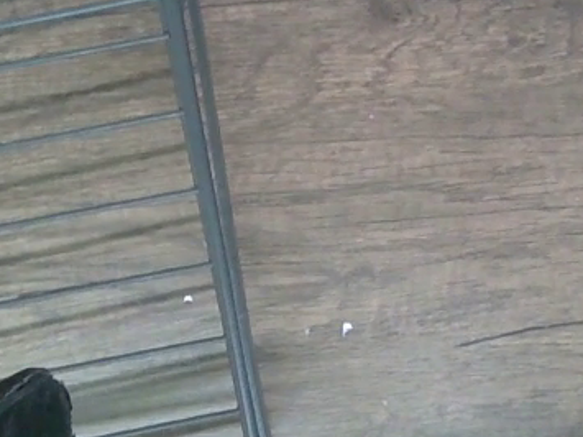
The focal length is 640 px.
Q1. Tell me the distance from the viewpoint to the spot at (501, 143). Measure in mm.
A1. around 275mm

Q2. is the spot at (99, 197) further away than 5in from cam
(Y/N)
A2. Y

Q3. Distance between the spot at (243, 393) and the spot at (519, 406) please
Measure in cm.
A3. around 12.6cm

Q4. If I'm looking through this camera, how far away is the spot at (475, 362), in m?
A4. around 0.288m

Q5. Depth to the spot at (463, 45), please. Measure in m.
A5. around 0.270m

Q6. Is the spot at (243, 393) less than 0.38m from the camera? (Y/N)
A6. Y

